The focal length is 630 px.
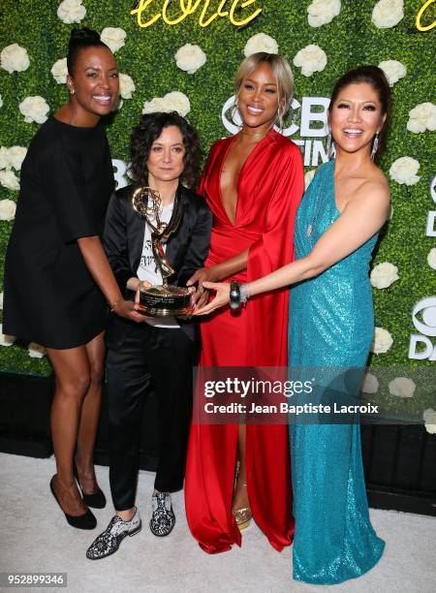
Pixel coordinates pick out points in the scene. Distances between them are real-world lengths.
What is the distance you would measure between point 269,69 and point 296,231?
634 millimetres

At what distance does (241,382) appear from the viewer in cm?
267

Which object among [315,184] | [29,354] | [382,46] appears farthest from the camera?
[29,354]

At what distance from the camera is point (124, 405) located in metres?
2.53

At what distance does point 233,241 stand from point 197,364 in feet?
1.88

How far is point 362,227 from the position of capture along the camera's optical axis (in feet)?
6.88

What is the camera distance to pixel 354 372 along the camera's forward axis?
7.66 ft

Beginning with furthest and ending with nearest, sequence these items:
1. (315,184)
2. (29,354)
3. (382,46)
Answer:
(29,354), (382,46), (315,184)

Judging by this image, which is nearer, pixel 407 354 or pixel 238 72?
pixel 238 72

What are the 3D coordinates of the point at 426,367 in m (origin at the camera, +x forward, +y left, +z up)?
(3.06, -1.02, -0.35)

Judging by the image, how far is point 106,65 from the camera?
7.95ft

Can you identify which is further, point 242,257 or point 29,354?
point 29,354

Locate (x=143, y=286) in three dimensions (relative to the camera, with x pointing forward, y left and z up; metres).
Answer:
(2.28, 0.27, 0.04)

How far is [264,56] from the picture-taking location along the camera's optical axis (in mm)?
2428

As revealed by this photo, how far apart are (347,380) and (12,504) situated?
172cm

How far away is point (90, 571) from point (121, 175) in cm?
182

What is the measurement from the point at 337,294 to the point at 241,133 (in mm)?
838

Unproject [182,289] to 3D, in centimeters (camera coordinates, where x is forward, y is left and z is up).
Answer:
(228, 13, 3)

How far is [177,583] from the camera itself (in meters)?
2.50

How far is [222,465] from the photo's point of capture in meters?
2.73

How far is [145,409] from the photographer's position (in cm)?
322

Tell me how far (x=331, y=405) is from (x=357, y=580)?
79 cm

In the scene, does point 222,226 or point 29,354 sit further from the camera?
point 29,354
